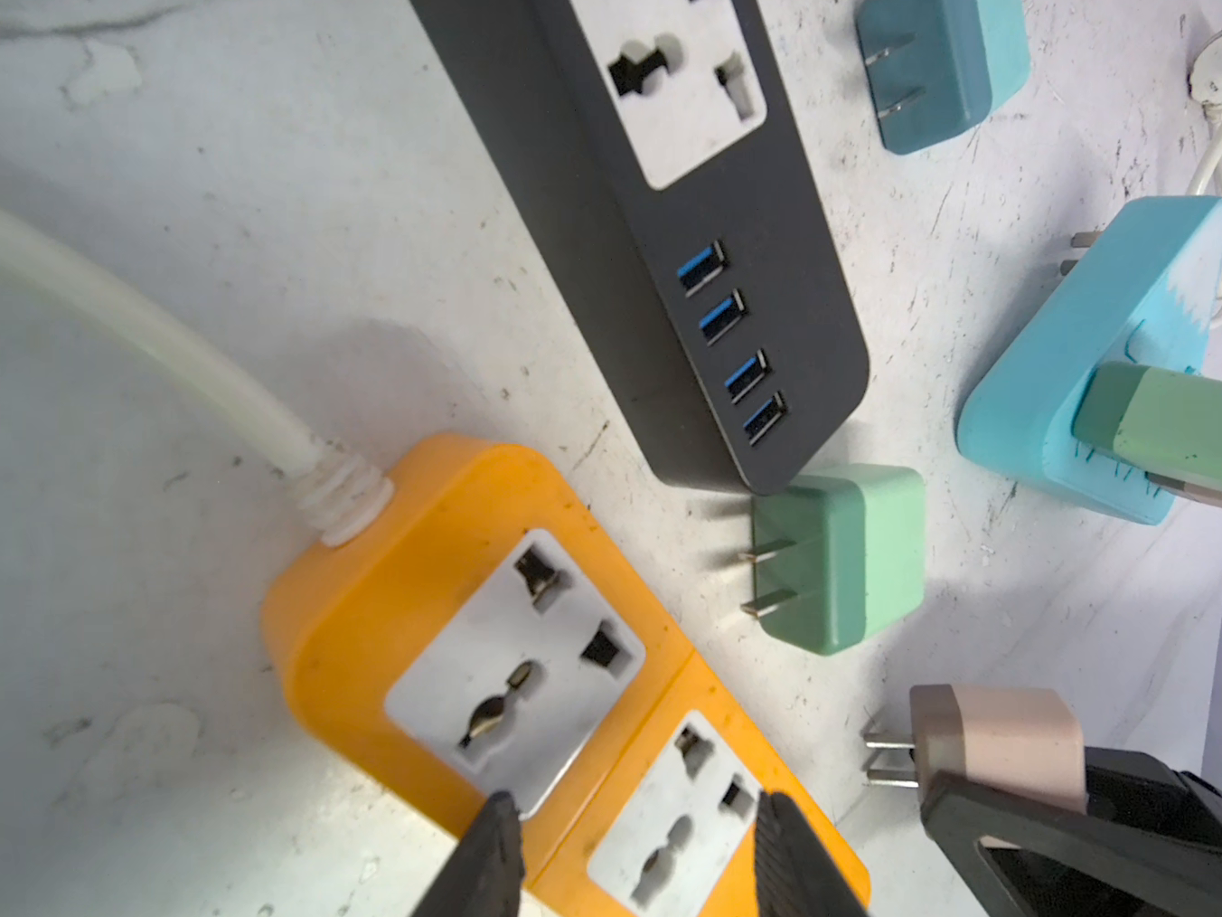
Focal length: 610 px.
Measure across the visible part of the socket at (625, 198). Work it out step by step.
True size ~ 5.7 cm
Edge pixels: (536, 244), (792, 114)
Size in pixels = sqrt((792 - 536)**2 + (244 - 114)**2) = 287 px
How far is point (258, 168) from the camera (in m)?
0.098
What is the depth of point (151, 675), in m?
0.095
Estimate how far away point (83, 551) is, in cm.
8.9
